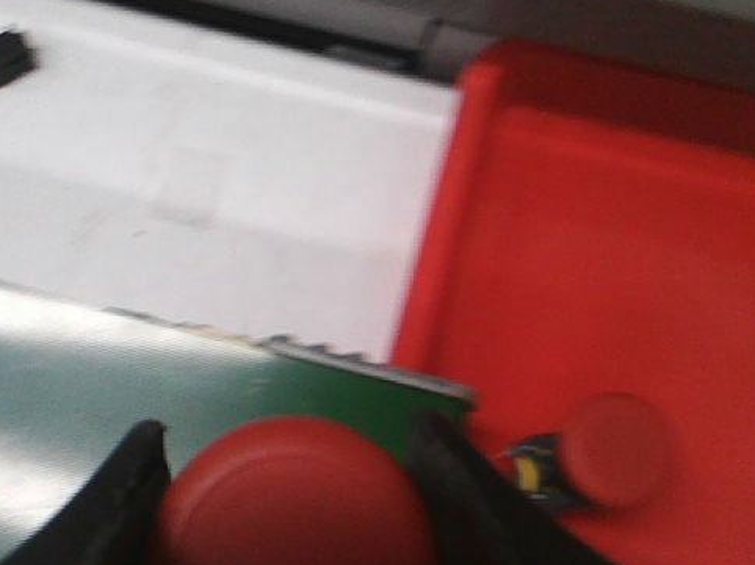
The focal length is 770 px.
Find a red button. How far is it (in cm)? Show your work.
Position in the image: (295, 547)
Endpoints: (154, 538), (433, 538)
Apparent size = 433 - 154 = 279 px
Actual size ≈ 3.4 cm
Depth = focal length · actual size / apparent size = 770 · 3.4 / 279 = 9.4 cm
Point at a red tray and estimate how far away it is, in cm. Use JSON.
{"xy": [605, 254], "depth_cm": 35.5}
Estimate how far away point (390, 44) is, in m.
0.392
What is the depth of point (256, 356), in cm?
26.9
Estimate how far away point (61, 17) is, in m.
0.406
